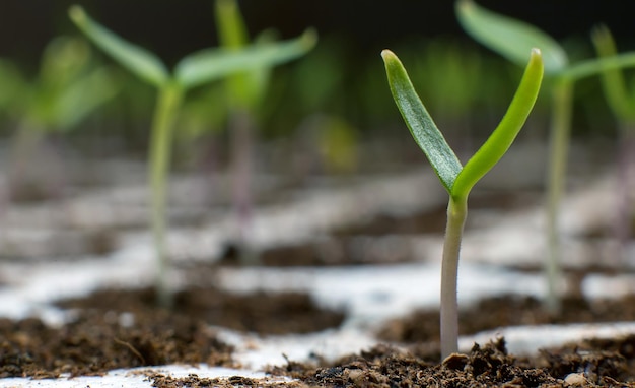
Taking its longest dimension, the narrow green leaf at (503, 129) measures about 1 inch.
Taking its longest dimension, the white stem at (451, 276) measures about 1 inch.
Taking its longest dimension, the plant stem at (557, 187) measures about 2 inches.
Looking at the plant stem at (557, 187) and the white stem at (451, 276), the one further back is the plant stem.
